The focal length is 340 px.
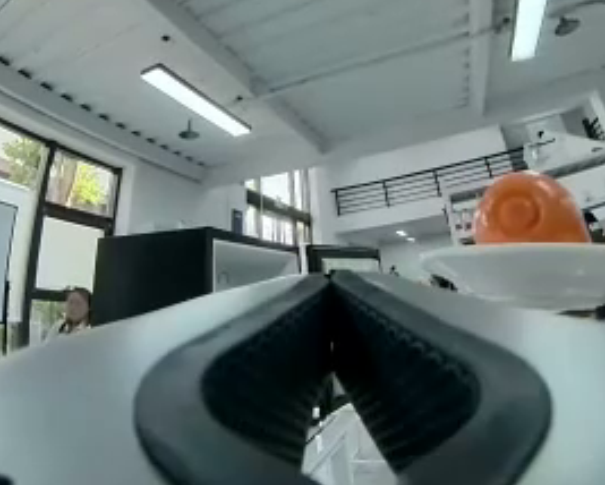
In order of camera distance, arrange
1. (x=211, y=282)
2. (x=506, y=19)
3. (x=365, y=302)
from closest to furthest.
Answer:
(x=365, y=302), (x=211, y=282), (x=506, y=19)

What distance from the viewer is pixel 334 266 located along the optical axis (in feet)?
3.527

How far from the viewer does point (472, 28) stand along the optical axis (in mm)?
1959

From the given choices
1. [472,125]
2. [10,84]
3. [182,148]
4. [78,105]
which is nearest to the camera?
[10,84]

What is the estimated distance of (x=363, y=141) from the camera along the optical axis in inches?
157.20

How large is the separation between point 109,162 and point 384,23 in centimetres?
343.6

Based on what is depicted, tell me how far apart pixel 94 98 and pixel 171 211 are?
73.00 inches

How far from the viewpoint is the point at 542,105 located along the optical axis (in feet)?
9.956

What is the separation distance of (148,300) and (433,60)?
9.551ft

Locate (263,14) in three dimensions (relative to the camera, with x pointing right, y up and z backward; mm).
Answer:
(-291, 1511, -1951)

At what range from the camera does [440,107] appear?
3479mm

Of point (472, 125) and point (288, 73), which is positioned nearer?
point (288, 73)

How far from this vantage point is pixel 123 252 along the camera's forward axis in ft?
2.499

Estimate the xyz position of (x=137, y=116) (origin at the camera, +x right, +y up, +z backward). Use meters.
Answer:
(-1.802, 1.231, -3.315)

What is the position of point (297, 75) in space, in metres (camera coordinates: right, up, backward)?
(-0.053, 1.424, -2.719)

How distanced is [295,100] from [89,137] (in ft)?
7.585

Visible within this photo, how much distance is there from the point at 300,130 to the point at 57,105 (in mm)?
2523

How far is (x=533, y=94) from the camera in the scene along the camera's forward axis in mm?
3068

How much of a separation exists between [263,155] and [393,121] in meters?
1.731

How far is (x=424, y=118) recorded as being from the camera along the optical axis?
11.981 feet

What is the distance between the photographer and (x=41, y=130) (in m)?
2.913

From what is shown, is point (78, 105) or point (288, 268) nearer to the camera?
point (288, 268)
